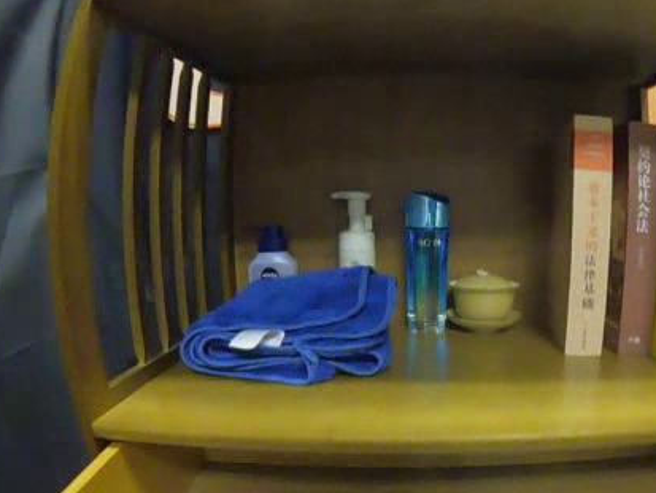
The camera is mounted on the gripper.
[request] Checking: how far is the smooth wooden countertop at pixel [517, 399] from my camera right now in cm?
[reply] 36.6 cm
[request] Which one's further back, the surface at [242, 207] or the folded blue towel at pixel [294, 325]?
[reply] The surface at [242, 207]
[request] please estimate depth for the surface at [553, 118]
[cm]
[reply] 63.0 cm
